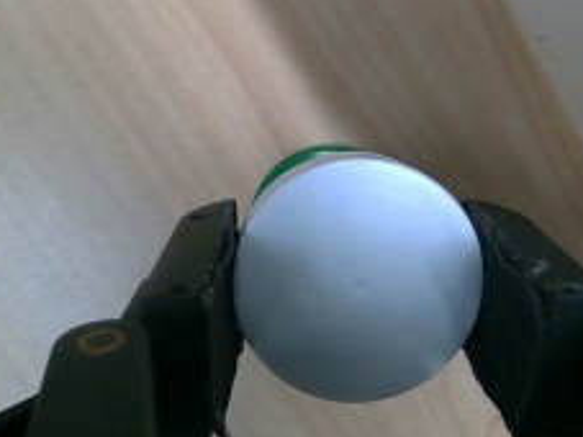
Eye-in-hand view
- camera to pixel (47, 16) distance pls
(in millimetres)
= 130
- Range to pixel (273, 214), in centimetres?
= 8.7
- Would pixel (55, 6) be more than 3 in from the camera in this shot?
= Yes.
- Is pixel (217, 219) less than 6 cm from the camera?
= No.
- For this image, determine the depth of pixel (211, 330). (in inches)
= 3.0
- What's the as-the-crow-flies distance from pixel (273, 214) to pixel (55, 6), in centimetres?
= 8.3
